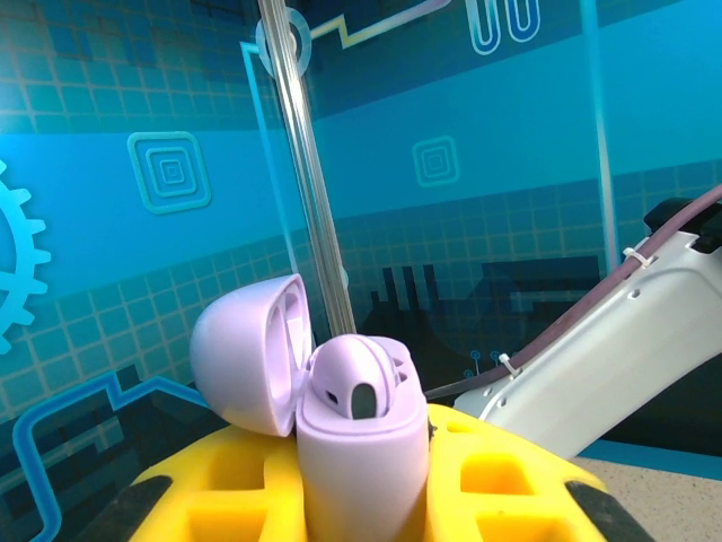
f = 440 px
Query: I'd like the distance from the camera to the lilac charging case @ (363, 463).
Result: The image puts the lilac charging case @ (363, 463) at a depth of 2.5 in.
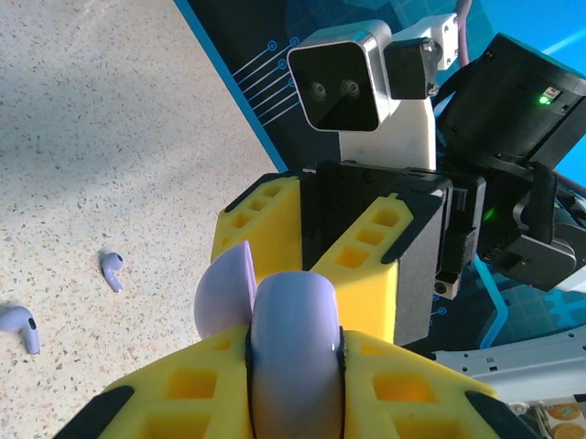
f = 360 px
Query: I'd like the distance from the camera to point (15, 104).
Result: The image puts point (15, 104) at a depth of 11.4 in.
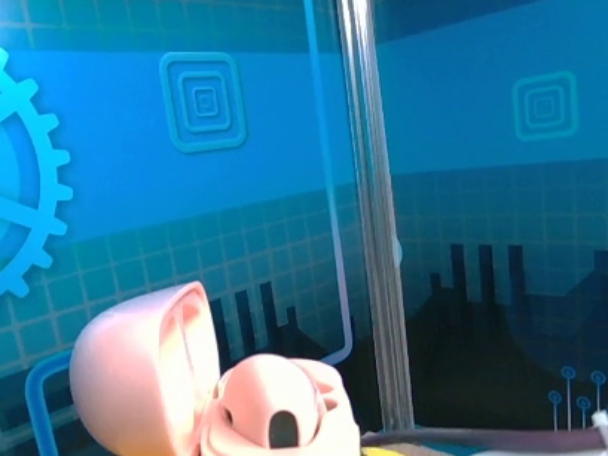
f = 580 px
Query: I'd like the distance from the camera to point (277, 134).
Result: The image puts point (277, 134) at a depth of 31.1 in.
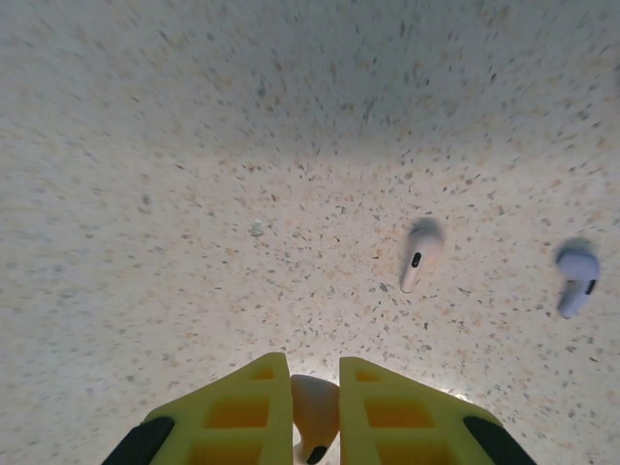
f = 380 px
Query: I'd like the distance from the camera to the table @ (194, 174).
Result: The image puts the table @ (194, 174) at a depth of 8.0 in.
